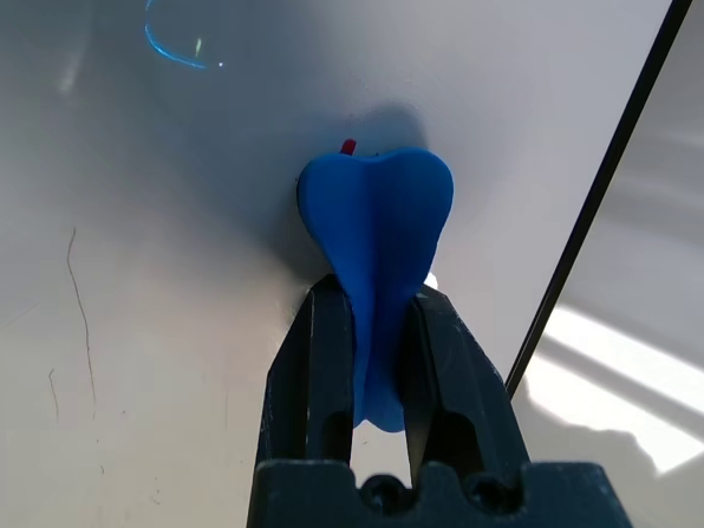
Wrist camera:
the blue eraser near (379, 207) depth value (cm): 10.7
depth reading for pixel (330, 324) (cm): 9.6
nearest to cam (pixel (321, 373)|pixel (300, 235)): pixel (321, 373)
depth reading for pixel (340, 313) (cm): 9.9
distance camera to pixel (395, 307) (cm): 11.1
